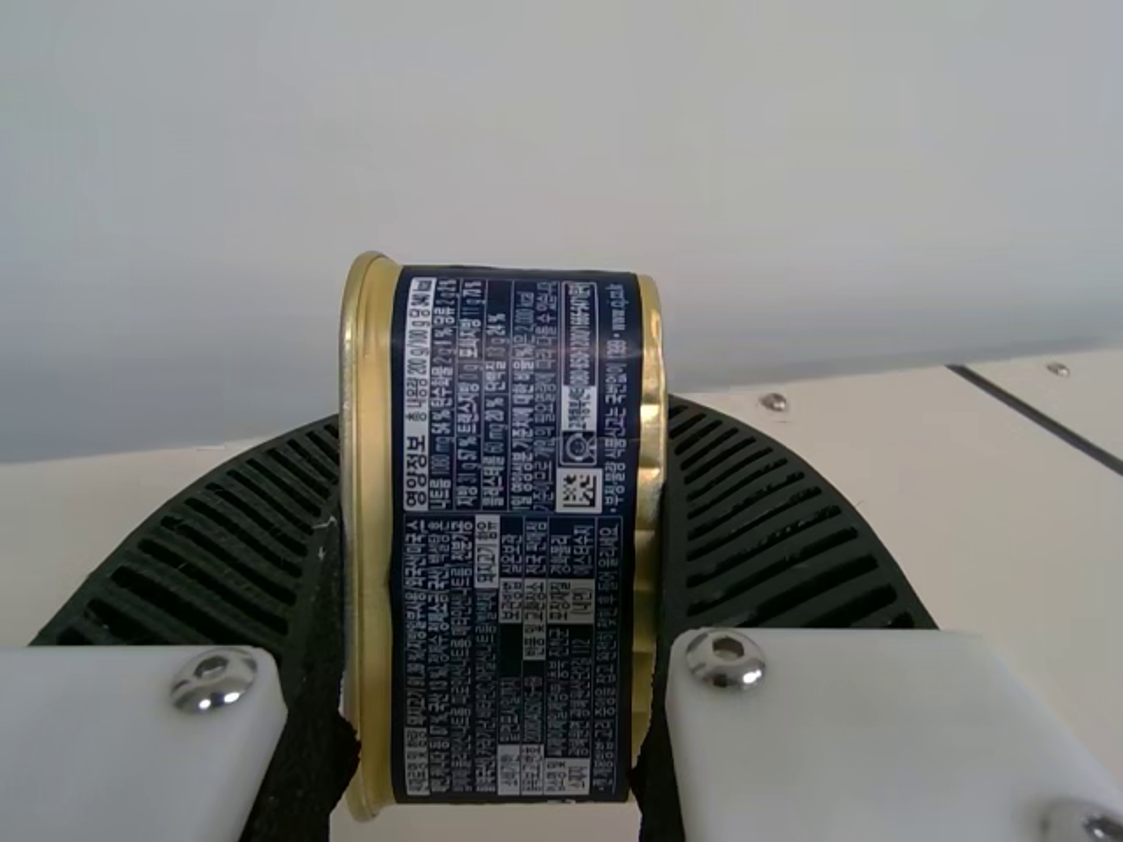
**Question:** Before I do anything, I need to know how wide the navy printed label is. Use cm.
**Answer:** Best guess: 3.5 cm.

**Question:** Figure out the length of the navy printed label. Use cm.
**Answer:** Probably 8.1 cm.

